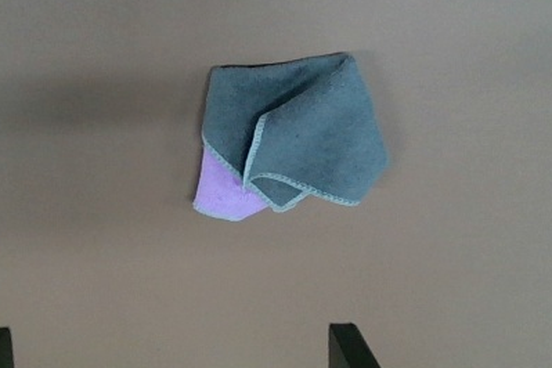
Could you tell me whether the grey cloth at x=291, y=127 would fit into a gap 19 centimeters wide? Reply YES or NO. YES
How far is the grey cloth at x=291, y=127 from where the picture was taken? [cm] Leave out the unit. 39.2
